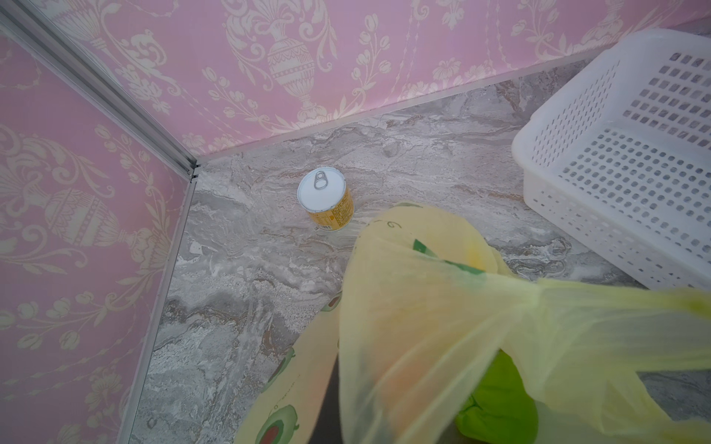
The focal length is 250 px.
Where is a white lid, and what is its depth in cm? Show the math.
Location: (322, 187)
Edges: (304, 207), (339, 171)
Span in the image = √((339 - 304)² + (207 - 171)²) = 50 px
Real span ≈ 7.3 cm
Depth = focal length × real span / span in the image = 250 × 7.3 / 50 = 36.5 cm
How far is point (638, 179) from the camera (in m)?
0.328
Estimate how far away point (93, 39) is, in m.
0.388
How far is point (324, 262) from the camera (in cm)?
38.1
